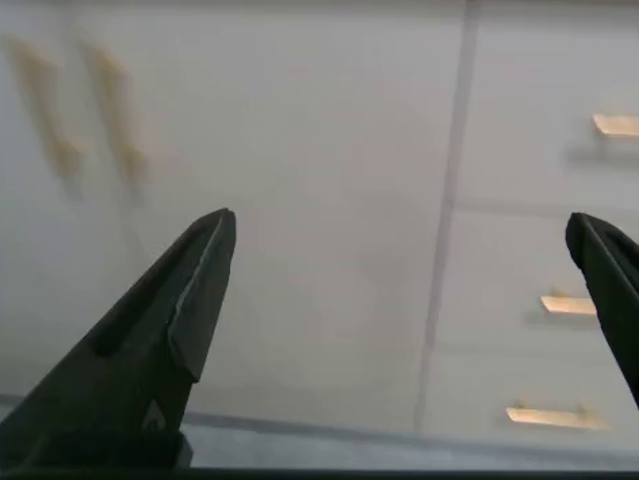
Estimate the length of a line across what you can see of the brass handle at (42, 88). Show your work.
Real size ≈ 14.3 cm
Endpoints: (23, 41), (75, 171)
Size in pixels = √((75 − 23)² + (171 − 41)²) = 140 px
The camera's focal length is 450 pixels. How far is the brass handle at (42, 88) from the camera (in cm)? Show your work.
Distance = focal length × real size / size in pixels = 450 × 14.3 / 140 = 46.0 cm
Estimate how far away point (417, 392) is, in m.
0.754
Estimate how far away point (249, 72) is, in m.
0.441
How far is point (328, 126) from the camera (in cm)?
47.3
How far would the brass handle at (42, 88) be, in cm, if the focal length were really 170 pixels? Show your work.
Distance = focal length × real size / size in pixels = 170 × 14.3 / 140 = 17.4 cm
